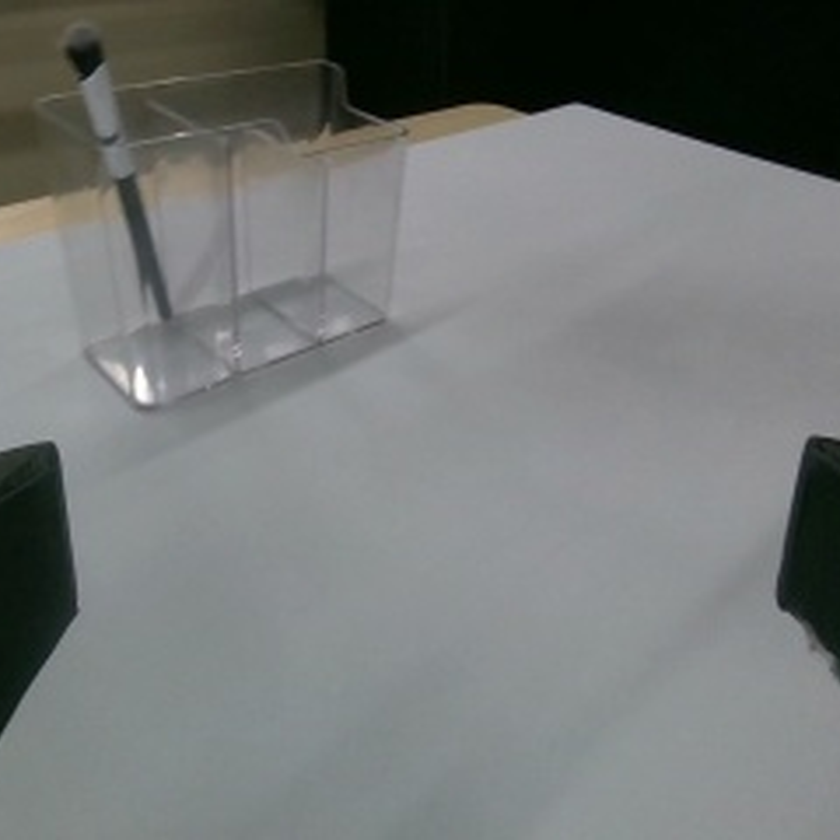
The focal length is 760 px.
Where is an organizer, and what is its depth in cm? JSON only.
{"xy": [271, 166], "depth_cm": 26.4}
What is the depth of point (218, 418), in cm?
28.7
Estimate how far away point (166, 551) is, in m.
0.233
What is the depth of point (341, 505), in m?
0.253
